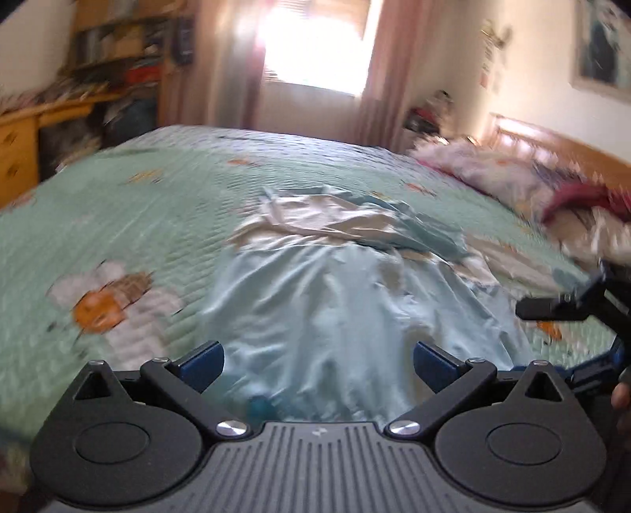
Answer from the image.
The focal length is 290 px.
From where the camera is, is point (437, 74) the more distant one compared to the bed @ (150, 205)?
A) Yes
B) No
A
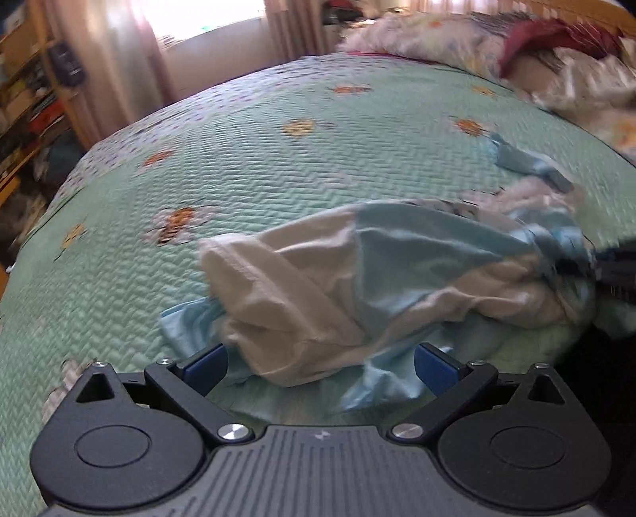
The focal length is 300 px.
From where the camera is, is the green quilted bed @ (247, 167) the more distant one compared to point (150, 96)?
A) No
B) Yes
A
